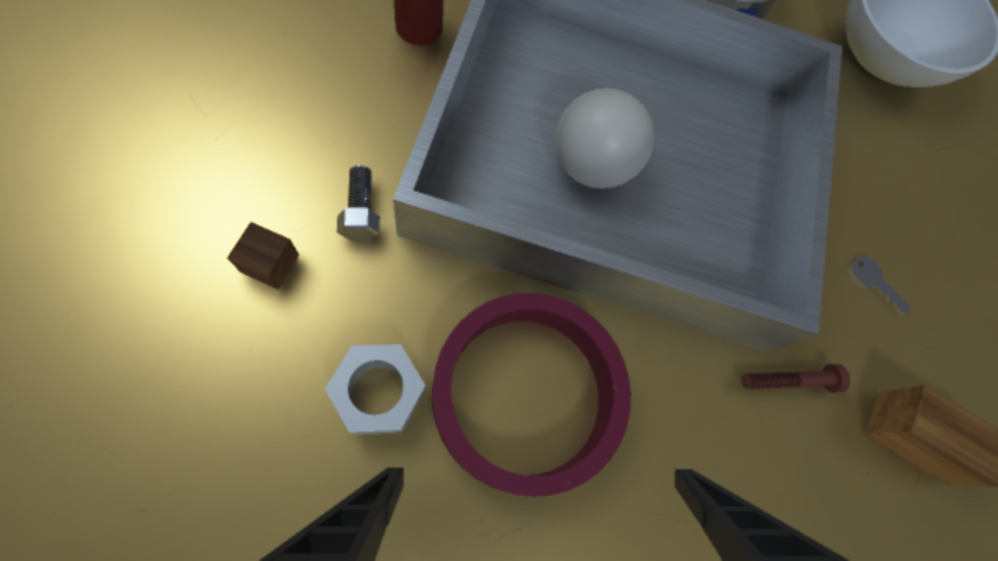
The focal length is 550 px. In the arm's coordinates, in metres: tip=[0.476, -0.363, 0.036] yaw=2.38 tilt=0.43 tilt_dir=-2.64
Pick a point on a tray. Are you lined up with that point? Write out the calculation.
Tray: at (696, 187)
Spot straight below the gripper: (493, 472)
Gap right in the image: about 0.123 m
Gap up in the image: about 0.158 m
Image right, in the arm's axes = (cos(yaw), sin(yaw)) = (cos(2.38), sin(2.38)) = (-0.724, 0.690)
Image up, in the arm's axes = (-sin(yaw), cos(yaw)) = (-0.690, -0.724)
Move = gap right * image right + gap up * image up = 0.123 * (-0.724, 0.690) + 0.158 * (-0.690, -0.724) = (-0.198, -0.030) m
New position = tip + move = (0.476, -0.363) + (-0.198, -0.030) = (0.278, -0.393) m
Length of the move = sqrt((-0.198)^2 + (-0.030)^2) = 0.200 m
Lined up (within 0.02 m)? 0.200 >= 0.02, so no
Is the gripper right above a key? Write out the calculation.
Key: at (875, 279)
Spot straight below the gripper: (493, 472)
Gap right in the image: about 0.227 m
Gap up in the image: about 0.105 m
Image right, in the arm's axes = (cos(yaw), sin(yaw)) = (cos(2.38), sin(2.38)) = (-0.724, 0.690)
Image up, in the arm's axes = (-sin(yaw), cos(yaw)) = (-0.690, -0.724)
Move = gap right * image right + gap up * image up = 0.227 * (-0.724, 0.690) + 0.105 * (-0.690, -0.724) = (-0.237, 0.081) m
New position = tip + move = (0.476, -0.363) + (-0.237, 0.081) = (0.239, -0.282) m
Length of the move = sqrt((-0.237)^2 + 0.081^2) = 0.250 m
Lined up (within 0.02 m)? 0.250 >= 0.02, so no
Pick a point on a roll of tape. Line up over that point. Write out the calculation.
Roll of tape: at (598, 360)
Spot straight below the gripper: (493, 472)
Gap right in the image: about 0.054 m
Gap up in the image: about 0.051 m
Image right, in the arm's axes = (cos(yaw), sin(yaw)) = (cos(2.38), sin(2.38)) = (-0.724, 0.690)
Image up, in the arm's axes = (-sin(yaw), cos(yaw)) = (-0.690, -0.724)
Move = gap right * image right + gap up * image up = 0.054 * (-0.724, 0.690) + 0.051 * (-0.690, -0.724) = (-0.074, 0.000) m
New position = tip + move = (0.476, -0.363) + (-0.074, 0.000) = (0.402, -0.363) m
Length of the move = sqrt((-0.074)^2 + 0.000^2) = 0.074 m
Already lined up (within 0.02 m)? 0.074 >= 0.02, so no
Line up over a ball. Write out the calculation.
Ball: at (604, 137)
Spot straight below the gripper: (493, 472)
Gap right in the image: about 0.052 m
Gap up in the image: about 0.156 m
Image right, in the arm's axes = (cos(yaw), sin(yaw)) = (cos(2.38), sin(2.38)) = (-0.724, 0.690)
Image up, in the arm's axes = (-sin(yaw), cos(yaw)) = (-0.690, -0.724)
Move = gap right * image right + gap up * image up = 0.052 * (-0.724, 0.690) + 0.156 * (-0.690, -0.724) = (-0.145, -0.077) m
New position = tip + move = (0.476, -0.363) + (-0.145, -0.077) = (0.331, -0.440) m
Length of the move = sqrt((-0.145)^2 + (-0.077)^2) = 0.164 m
Already lined up (within 0.02 m)? 0.164 >= 0.02, so no
